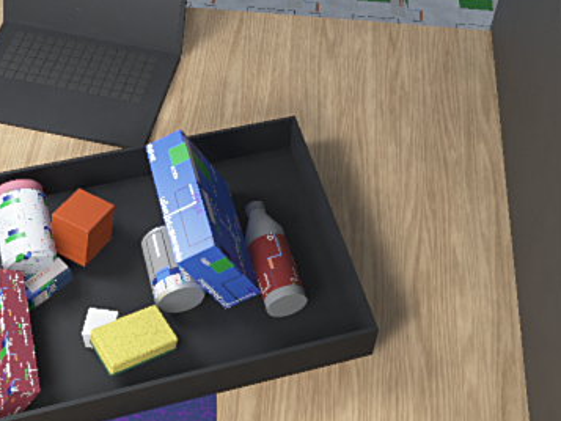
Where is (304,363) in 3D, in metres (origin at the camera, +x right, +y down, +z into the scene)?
(0.032, 0.212, 1.342)

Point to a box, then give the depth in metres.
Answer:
(82,226), 1.372 metres

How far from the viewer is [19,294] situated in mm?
1324

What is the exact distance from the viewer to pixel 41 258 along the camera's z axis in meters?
1.355

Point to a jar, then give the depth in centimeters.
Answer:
[24, 226], 135.0 centimeters

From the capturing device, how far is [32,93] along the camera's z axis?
1625 mm

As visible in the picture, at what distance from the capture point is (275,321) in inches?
55.31

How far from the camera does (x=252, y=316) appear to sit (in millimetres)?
1408

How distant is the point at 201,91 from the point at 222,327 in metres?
0.463

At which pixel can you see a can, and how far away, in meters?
(167, 275), 1.358 meters

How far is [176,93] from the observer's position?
5.430ft

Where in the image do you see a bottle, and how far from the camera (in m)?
[272,263], 1.390 m

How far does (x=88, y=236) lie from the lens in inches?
54.17

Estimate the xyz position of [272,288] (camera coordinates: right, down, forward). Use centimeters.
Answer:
(-1.2, 11.0, 137.1)

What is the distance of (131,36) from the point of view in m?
1.693
